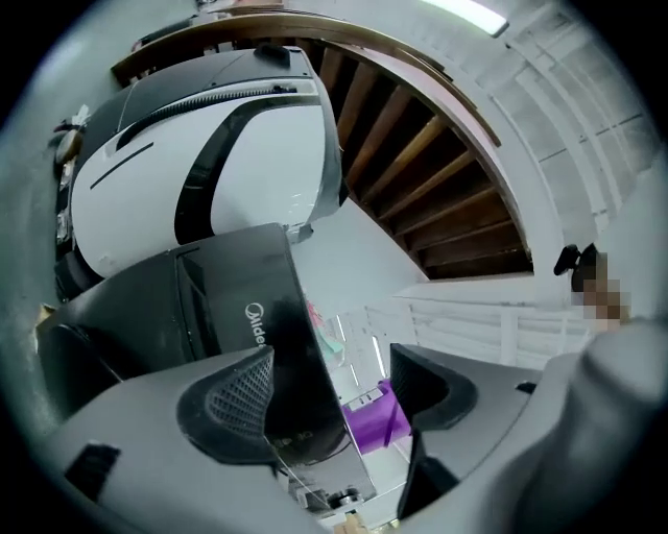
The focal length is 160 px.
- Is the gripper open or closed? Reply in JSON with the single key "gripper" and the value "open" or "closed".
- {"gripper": "open"}
- Order the point at 359,253 and the point at 267,145 by distance to the camera: which is closest?
- the point at 267,145
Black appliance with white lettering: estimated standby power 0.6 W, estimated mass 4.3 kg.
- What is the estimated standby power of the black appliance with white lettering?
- The black appliance's estimated standby power is 0.6 W.
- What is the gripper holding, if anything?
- Nothing
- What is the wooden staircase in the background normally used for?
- Walking between floors
- From this vantage point, how far off is the rectangular panel at pixel 199,304 (inches)? A rough figure will do. Write numbers in words.
- five inches
- Guess how far the Midea logo at pixel 257,324 is from the lens. Answer in inches. A rough figure will do. Write numbers in words.
- five inches
